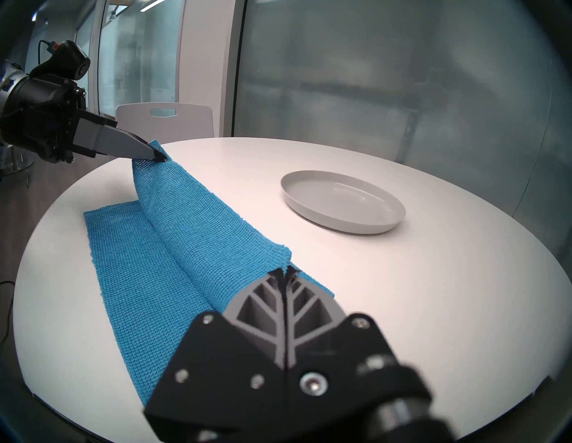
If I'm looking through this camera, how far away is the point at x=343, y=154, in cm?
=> About 68.0 centimetres.
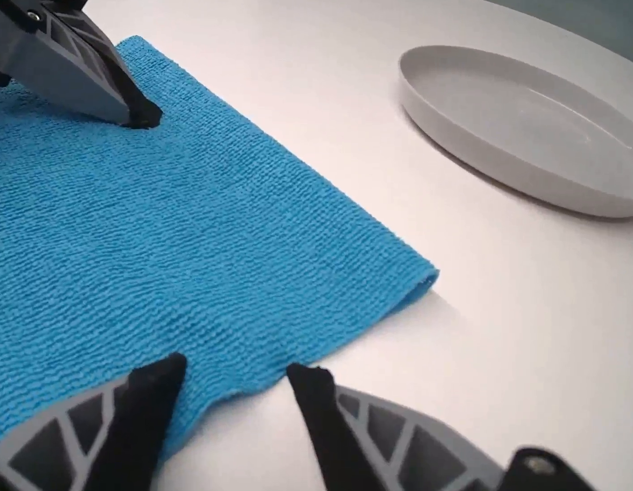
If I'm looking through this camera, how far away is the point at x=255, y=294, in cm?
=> About 13.8 centimetres.
